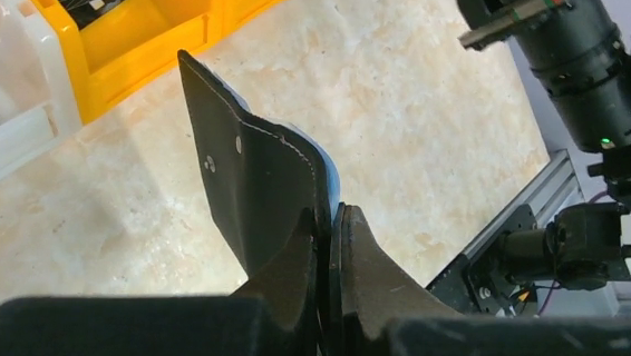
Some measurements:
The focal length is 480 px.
What's the distance to the point at (317, 85) from the camera position?
Answer: 45.0 cm
So how far away from us is the point at (156, 3) in this picture?
Answer: 34.6 cm
closer one? the point at (615, 189) / the point at (430, 117)
Answer: The point at (615, 189)
What's the distance between the point at (430, 117) and the point at (156, 3)?
Answer: 33.9 cm
